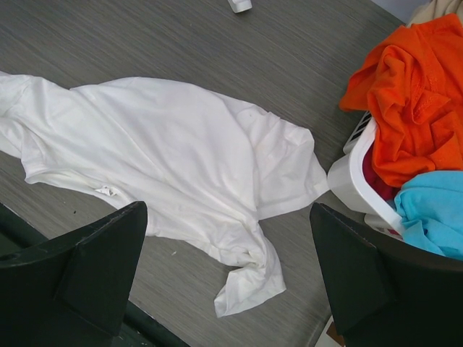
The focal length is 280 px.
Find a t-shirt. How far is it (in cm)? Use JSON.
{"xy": [214, 164], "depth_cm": 45.1}
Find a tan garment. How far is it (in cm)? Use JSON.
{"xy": [428, 14], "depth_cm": 37.3}
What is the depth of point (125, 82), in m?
0.458
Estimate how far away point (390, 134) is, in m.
0.338
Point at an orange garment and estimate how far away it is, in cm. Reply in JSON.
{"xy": [409, 79], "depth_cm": 32.3}
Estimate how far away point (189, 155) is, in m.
0.454
